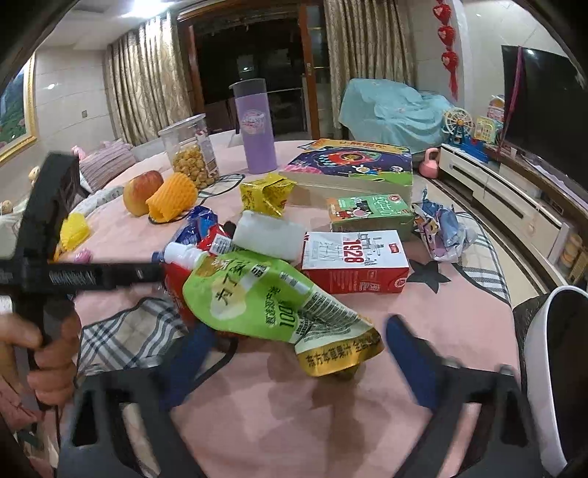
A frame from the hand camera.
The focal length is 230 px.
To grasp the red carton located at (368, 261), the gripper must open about 0.052m.
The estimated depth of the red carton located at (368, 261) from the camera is 0.170m.
